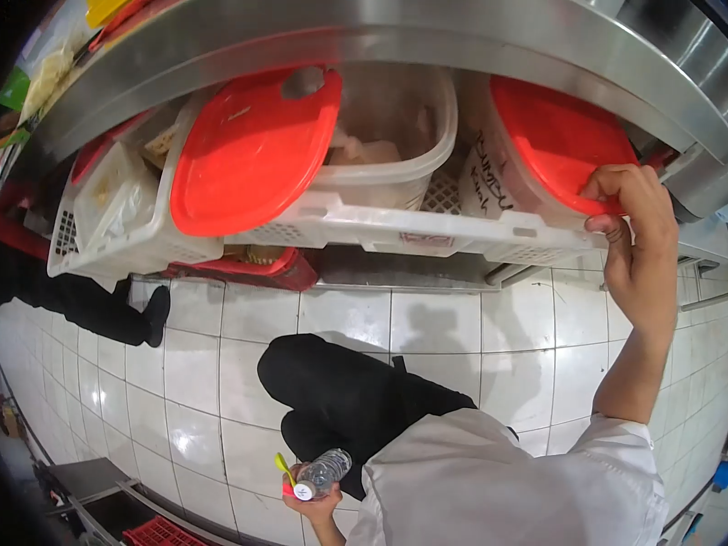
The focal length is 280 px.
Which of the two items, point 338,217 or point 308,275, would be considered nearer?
point 338,217

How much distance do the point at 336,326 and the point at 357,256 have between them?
261mm

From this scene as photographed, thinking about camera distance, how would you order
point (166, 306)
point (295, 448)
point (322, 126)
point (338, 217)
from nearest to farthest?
point (322, 126), point (338, 217), point (295, 448), point (166, 306)

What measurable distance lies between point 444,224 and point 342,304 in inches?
27.97

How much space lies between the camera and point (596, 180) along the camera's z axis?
0.14 m

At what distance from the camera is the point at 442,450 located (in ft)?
1.16

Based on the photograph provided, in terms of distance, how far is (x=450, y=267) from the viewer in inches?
28.73

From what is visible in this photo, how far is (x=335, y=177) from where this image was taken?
180mm

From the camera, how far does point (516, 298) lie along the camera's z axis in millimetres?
851

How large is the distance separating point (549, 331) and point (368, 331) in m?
0.64

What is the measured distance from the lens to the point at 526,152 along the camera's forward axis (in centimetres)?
16.4

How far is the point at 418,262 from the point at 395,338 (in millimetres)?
270

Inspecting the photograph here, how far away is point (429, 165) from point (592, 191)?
12.8 cm

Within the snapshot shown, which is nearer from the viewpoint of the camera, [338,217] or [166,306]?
[338,217]

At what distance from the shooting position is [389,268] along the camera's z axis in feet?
2.40

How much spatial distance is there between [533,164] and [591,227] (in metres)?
0.07

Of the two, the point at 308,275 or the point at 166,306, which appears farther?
the point at 166,306

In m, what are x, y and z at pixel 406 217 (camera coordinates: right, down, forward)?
(0.030, -0.040, 0.197)

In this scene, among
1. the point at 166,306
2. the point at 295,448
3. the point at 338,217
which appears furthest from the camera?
the point at 166,306

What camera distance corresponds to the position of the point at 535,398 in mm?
759

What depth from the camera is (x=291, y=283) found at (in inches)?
25.07

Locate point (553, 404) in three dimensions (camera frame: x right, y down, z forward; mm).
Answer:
(664, 477, 744)

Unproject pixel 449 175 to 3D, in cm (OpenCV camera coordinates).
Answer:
(12.1, -14.0, 37.0)
